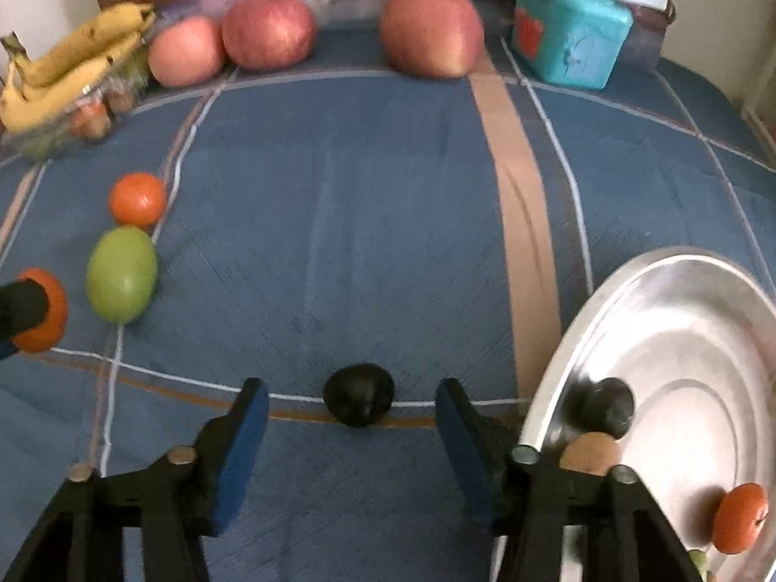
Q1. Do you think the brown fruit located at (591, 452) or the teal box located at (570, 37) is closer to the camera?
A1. the brown fruit

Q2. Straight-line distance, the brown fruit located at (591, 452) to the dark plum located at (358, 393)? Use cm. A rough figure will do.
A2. 9 cm

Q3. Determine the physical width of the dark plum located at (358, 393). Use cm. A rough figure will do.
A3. 3 cm

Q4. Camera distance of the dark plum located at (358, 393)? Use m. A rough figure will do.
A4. 0.12 m

